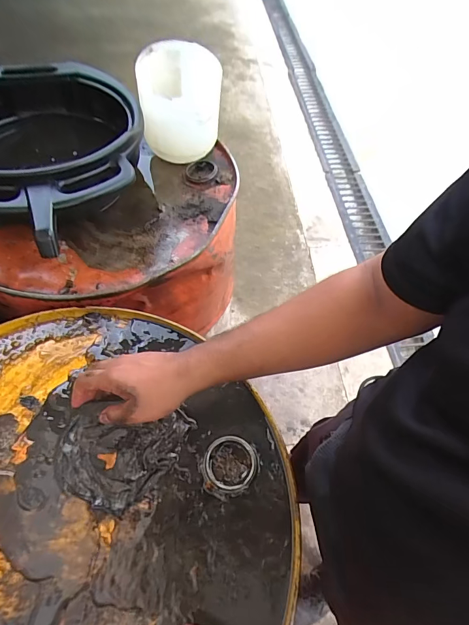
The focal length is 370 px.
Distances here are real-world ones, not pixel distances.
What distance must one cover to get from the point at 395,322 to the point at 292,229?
64.59 inches

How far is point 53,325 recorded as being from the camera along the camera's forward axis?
57.5 cm

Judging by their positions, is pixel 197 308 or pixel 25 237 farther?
pixel 197 308

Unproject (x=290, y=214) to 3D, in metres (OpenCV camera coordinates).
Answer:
(0.307, -0.540, 2.018)

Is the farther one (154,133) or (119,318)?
(154,133)

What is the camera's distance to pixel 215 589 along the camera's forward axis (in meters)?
0.409

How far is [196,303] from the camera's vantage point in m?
0.774

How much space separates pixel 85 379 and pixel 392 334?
345mm

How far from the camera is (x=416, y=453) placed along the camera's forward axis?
0.279m

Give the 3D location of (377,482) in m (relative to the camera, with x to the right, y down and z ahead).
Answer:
(0.123, 0.147, 0.318)

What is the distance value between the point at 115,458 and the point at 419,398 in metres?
0.355

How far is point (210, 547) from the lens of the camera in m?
0.432

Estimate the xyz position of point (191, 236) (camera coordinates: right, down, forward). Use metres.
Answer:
(-0.080, -0.140, 0.677)

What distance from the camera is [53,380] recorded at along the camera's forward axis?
532 millimetres

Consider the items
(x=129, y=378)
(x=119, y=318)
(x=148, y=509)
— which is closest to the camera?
(x=129, y=378)

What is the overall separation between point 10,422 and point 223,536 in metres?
0.320

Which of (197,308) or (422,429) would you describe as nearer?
(422,429)

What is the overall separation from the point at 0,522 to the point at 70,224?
18.37 inches

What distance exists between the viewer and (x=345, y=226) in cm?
206.9

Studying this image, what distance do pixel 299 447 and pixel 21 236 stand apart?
0.737 meters

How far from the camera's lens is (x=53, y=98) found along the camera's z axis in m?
0.787

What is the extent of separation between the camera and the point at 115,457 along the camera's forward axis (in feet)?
1.503

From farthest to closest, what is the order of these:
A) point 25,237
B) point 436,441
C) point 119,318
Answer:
point 25,237
point 119,318
point 436,441
